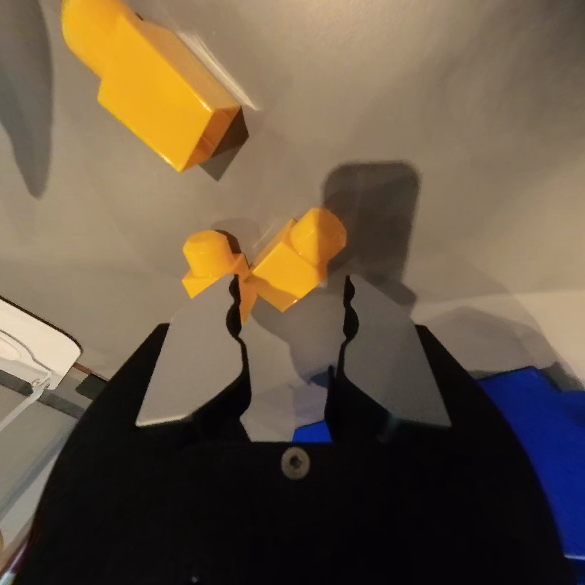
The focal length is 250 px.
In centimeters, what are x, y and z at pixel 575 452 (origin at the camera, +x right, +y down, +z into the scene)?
(16.3, 9.2, 14.1)

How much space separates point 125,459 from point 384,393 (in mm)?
64

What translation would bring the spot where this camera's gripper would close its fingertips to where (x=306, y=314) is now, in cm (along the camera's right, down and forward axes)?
(1.1, 2.6, 4.9)

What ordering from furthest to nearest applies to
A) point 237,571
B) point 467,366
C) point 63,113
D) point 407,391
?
point 467,366 → point 63,113 → point 407,391 → point 237,571

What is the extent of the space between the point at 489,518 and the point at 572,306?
0.563 feet

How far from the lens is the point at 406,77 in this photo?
9.9 cm

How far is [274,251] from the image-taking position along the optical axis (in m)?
0.13

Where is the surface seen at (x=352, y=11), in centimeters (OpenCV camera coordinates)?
(2.2, -10.4, 9.0)

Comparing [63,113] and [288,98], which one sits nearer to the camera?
[288,98]

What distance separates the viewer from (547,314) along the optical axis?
155 mm

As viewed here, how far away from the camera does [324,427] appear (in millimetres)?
290

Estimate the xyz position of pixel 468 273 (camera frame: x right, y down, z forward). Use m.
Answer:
(0.105, -0.011, 0.147)

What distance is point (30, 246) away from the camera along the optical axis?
7.86 inches

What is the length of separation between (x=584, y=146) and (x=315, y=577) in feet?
0.56

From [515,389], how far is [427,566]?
0.21 m

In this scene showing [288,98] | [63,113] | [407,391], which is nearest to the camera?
[407,391]

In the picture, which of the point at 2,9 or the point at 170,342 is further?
the point at 2,9

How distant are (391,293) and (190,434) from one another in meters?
0.14

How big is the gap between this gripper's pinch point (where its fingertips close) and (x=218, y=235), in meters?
0.05

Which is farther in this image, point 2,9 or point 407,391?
point 2,9

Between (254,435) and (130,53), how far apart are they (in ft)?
1.37

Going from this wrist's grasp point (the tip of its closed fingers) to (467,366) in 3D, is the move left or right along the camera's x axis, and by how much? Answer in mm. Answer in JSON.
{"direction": "right", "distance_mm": 141}

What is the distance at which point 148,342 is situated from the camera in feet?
0.27

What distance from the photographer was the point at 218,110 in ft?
0.31

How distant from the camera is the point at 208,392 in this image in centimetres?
6.7

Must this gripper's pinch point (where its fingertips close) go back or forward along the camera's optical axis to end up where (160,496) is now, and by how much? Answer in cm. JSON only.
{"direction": "back", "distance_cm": 9.9}

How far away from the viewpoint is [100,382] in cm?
35.1
